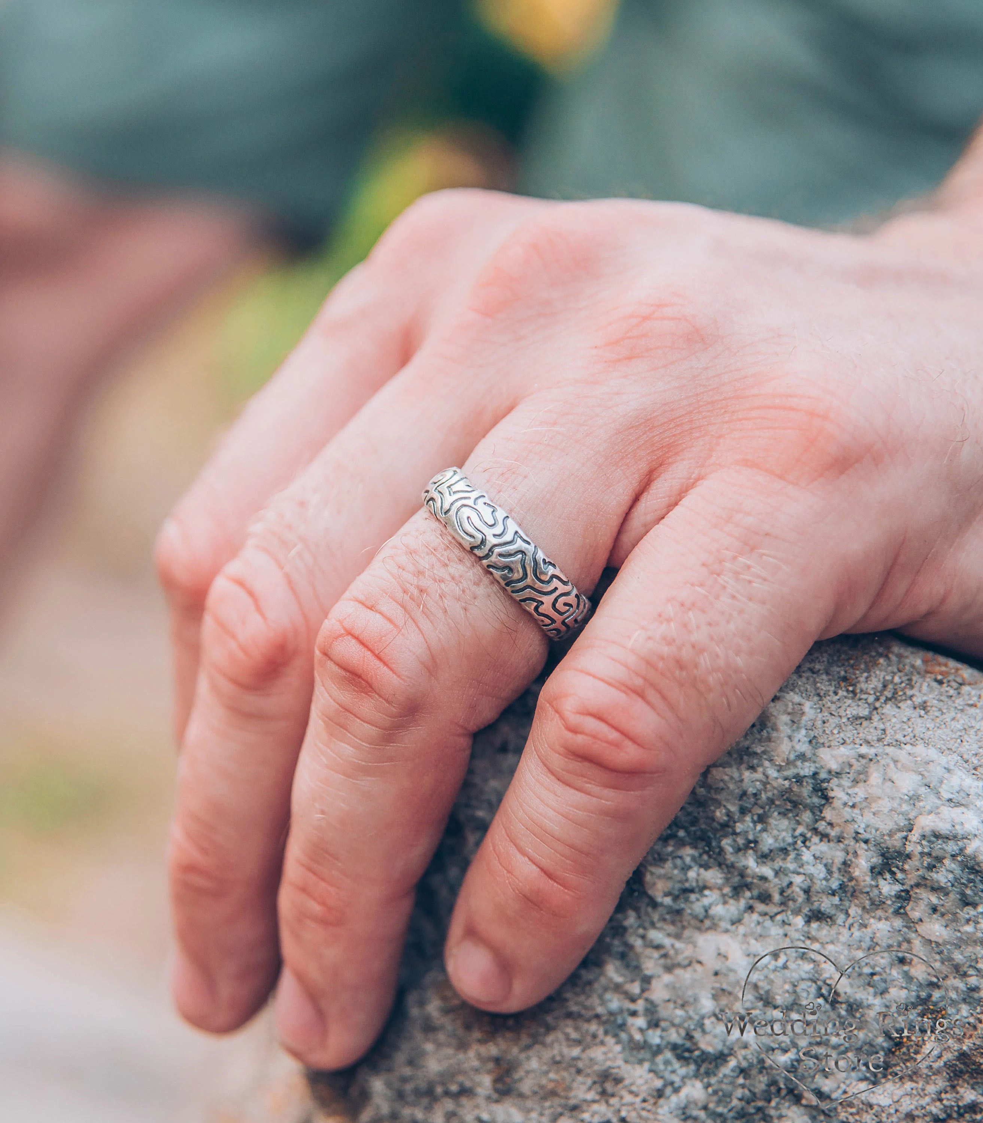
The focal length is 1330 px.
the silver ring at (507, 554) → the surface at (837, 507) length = 1.3 inches.
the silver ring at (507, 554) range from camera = 5.3 inches.
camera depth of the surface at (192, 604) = 6.5 inches.
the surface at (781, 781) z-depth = 5.5 inches.
